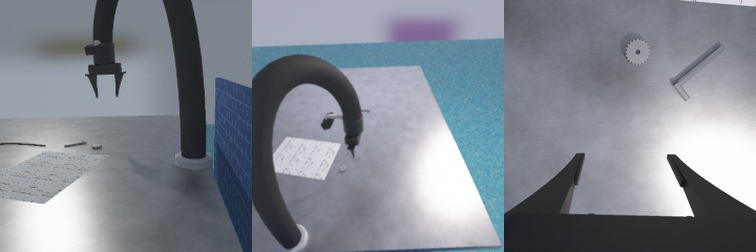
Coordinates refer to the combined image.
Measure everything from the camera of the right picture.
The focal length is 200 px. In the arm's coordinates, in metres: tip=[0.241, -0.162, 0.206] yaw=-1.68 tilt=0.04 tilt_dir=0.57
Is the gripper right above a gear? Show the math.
Gear: at (641, 48)
Spot straight below the gripper: (622, 107)
Error right in the image ≈ 0.022 m
Error up in the image ≈ 0.077 m
Image right, in the arm's axes = (cos(yaw), sin(yaw)) = (cos(-1.68), sin(-1.68)) = (-0.109, -0.994)
Image up, in the arm's axes = (-sin(yaw), cos(yaw)) = (0.994, -0.109)
Move = error right × image right + error up × image up = 0.022 × (-0.109, -0.994) + 0.077 × (0.994, -0.109) = (0.074, -0.030) m
New position = tip + move = (0.241, -0.162) + (0.074, -0.030) = (0.315, -0.192) m
Distance to move = √(0.074² + (-0.030)²) = 0.080 m
Lined up (within 0.02 m)? 0.080 ≥ 0.02, so no
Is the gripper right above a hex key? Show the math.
Hex key: at (695, 71)
Spot straight below the gripper: (622, 107)
Error right in the image ≈ 0.092 m
Error up in the image ≈ 0.049 m
Image right, in the arm's axes = (cos(yaw), sin(yaw)) = (cos(-1.68), sin(-1.68)) = (-0.109, -0.994)
Image up, in the arm's axes = (-sin(yaw), cos(yaw)) = (0.994, -0.109)
Move = error right × image right + error up × image up = 0.092 × (-0.109, -0.994) + 0.049 × (0.994, -0.109) = (0.039, -0.097) m
New position = tip + move = (0.241, -0.162) + (0.039, -0.097) = (0.280, -0.259) m
Distance to move = √(0.039² + (-0.097)²) = 0.105 m
Lined up (within 0.02 m)? 0.105 ≥ 0.02, so no
